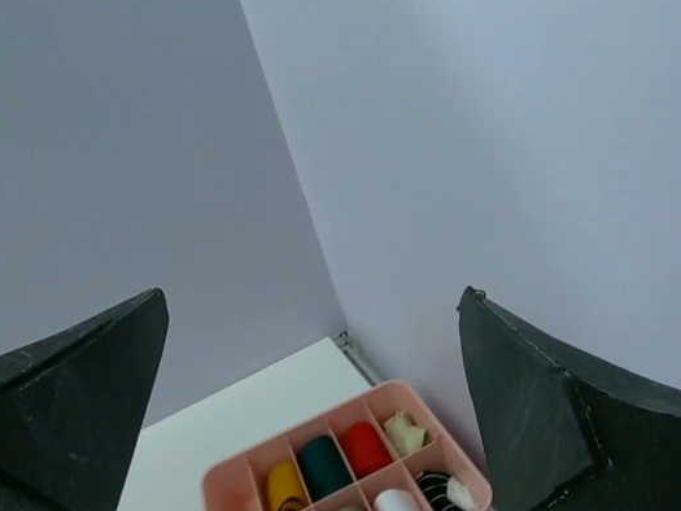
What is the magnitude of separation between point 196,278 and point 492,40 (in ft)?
2.151

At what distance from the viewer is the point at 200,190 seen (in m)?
0.818

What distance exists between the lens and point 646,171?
27.8 centimetres

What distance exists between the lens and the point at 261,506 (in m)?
0.656

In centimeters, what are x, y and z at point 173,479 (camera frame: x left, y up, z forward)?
(25.4, -34.0, 77.5)

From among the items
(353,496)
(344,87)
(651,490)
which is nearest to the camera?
(651,490)

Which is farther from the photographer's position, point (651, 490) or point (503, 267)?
point (503, 267)

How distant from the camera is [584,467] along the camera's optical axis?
3.00 inches

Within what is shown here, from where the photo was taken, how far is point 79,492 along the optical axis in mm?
100

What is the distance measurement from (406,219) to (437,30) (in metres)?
0.225

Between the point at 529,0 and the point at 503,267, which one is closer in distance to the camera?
the point at 529,0

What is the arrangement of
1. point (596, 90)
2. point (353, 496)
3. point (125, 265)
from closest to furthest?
point (596, 90) → point (353, 496) → point (125, 265)

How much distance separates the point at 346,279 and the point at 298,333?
0.188m

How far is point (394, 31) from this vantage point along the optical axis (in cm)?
43.8

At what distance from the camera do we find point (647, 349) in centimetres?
32.9

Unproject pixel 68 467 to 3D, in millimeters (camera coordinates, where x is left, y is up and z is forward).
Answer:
(51, -40, 95)

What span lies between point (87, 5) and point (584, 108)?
0.662 meters

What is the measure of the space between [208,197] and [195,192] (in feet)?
0.074

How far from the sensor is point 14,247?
72.7 cm

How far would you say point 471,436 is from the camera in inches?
25.39

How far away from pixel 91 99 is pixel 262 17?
0.271m

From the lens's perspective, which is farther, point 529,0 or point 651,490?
point 529,0

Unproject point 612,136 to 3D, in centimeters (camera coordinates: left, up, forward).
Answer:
(-15.4, 6.7, 28.8)
